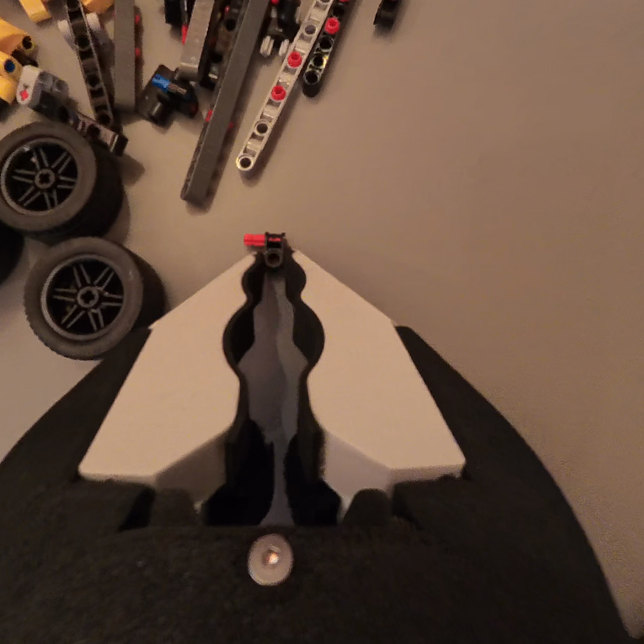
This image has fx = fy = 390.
Measured from the camera, the grey table at (542, 178) is 0.164 m away.
Between the red pin at (252, 241) and the grey table at (542, 178), the distance is 0.120 m.
The z-distance from the camera to the spot at (285, 247) is 0.148 m.
Between the spot at (55, 209) and the spot at (435, 321), the distance is 0.147 m.
The spot at (431, 275) and the spot at (314, 251) sit about 0.047 m from each other.
